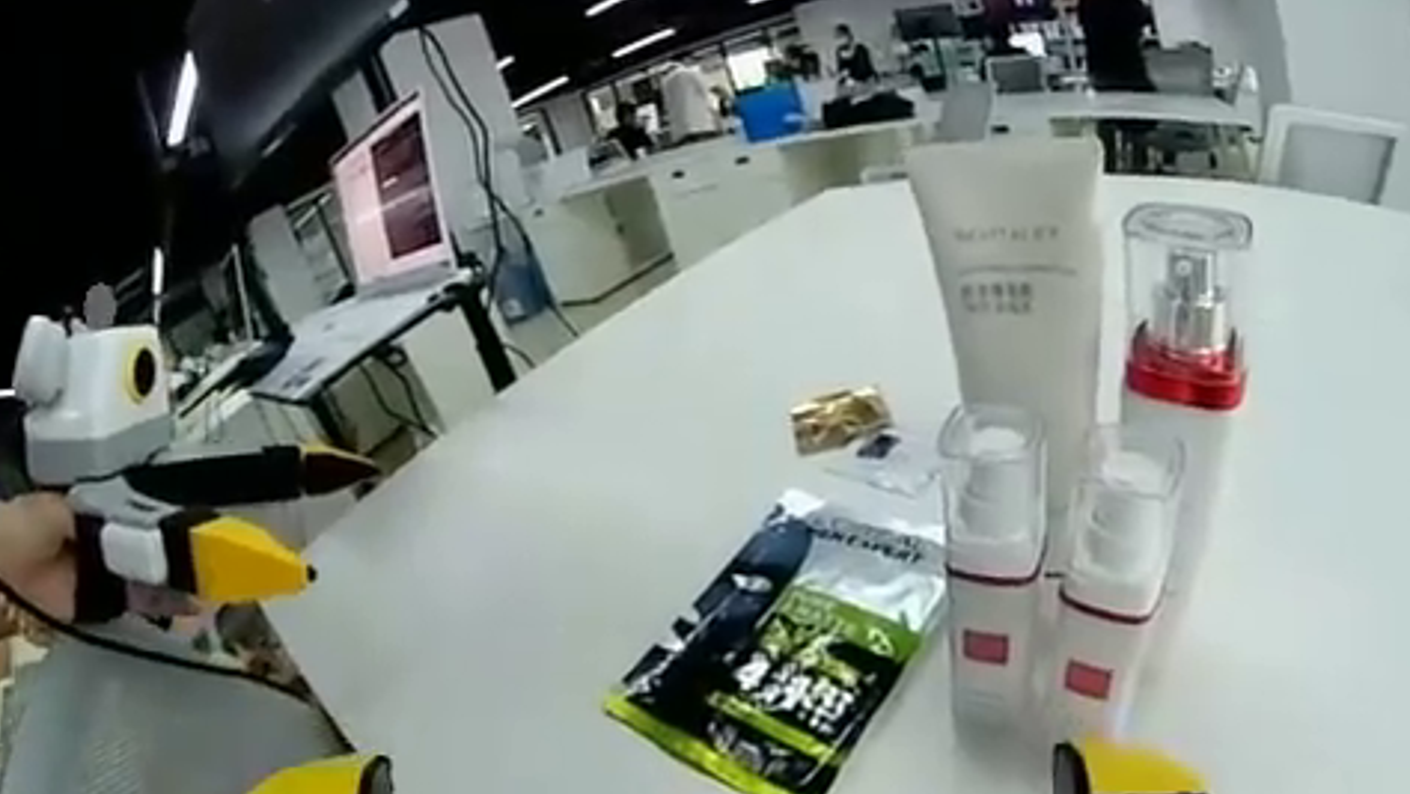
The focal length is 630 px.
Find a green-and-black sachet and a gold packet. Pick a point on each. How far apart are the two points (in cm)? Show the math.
Green-and-black sachet: at (780, 646), depth ≈ 27.0 cm
Gold packet: at (837, 414), depth ≈ 42.2 cm
Gap in the image plane ≈ 13.0 cm
Depth gap = 42.2 − 27.0 = 15.2 cm
Straight-line distance = √(gap in the image plane² + depth gap²) = √(13.0² + 15.2²) = 20.0 cm
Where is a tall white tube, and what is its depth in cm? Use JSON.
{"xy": [1003, 304], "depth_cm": 17.2}
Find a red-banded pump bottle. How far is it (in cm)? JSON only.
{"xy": [1182, 408], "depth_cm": 13.9}
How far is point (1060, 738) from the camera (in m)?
0.178
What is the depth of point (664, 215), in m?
3.003
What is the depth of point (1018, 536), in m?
0.156
